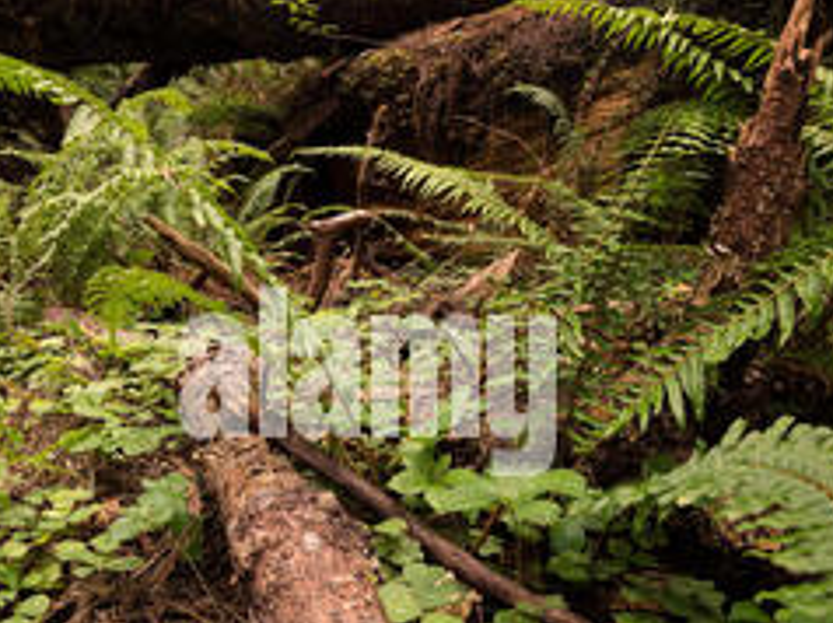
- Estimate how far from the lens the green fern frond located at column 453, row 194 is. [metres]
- ~1.81 m
